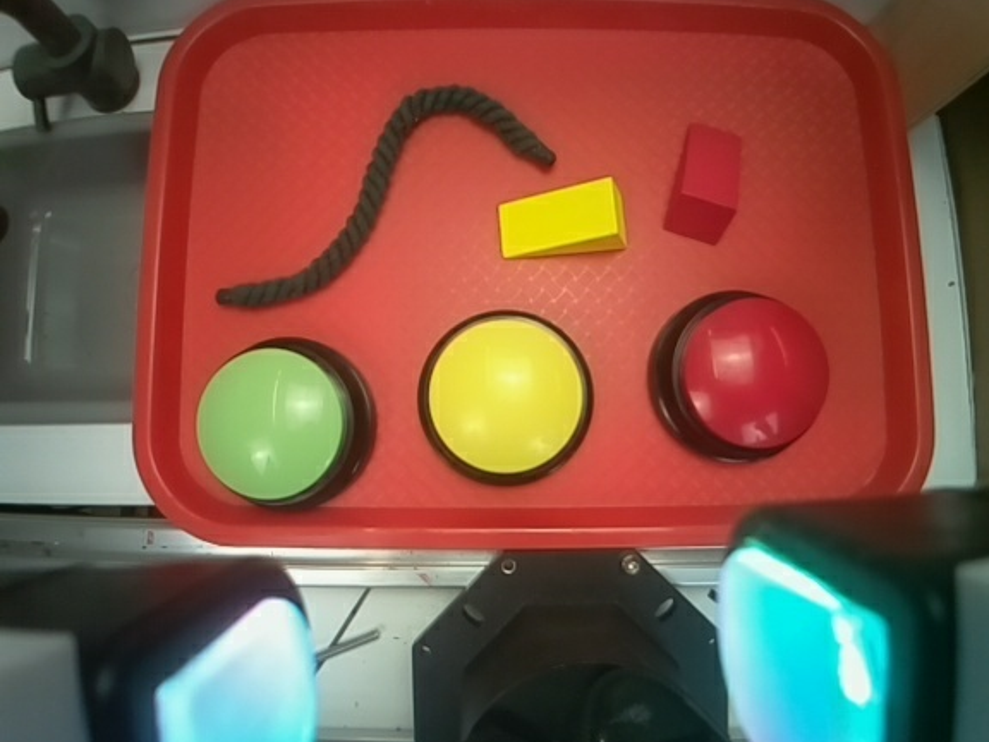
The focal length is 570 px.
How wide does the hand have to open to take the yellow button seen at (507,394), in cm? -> About 8.1 cm
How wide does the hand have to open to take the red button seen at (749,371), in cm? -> About 7.3 cm
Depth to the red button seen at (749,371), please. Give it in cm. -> About 26.7 cm
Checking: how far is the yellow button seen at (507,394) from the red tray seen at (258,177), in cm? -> About 19.5 cm
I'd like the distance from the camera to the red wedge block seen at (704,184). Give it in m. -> About 0.291 m
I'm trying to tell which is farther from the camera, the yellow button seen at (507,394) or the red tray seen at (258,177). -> The red tray
